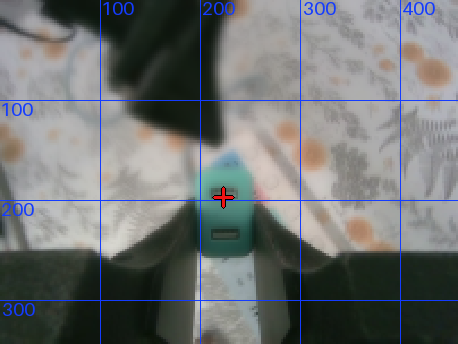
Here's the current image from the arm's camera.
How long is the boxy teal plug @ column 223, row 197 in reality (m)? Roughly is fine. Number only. 0.04
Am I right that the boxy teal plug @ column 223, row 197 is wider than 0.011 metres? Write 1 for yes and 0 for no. 1
